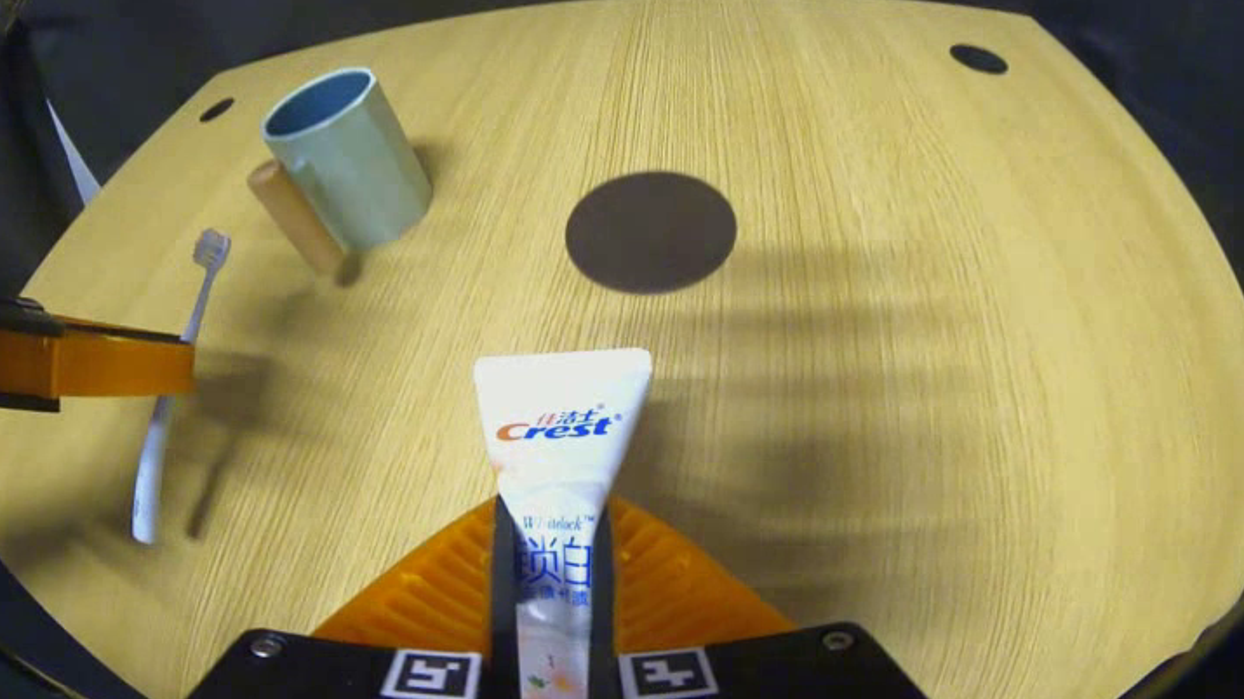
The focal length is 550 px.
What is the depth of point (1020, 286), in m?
0.226
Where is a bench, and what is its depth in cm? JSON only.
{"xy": [989, 360], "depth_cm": 20.8}
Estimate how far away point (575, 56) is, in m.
0.468
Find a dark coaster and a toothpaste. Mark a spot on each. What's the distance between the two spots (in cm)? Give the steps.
Dark coaster: at (651, 232), depth ≈ 31.9 cm
Toothpaste: at (555, 463), depth ≈ 13.2 cm
Difference in the image plane ≈ 10.0 cm
Depth difference = 31.9 - 13.2 = 18.7 cm
Total distance = sqrt(difference in the image plane^2 + depth difference^2) = sqrt(10.0^2 + 18.7^2) = 21.2 cm
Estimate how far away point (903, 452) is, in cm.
19.7
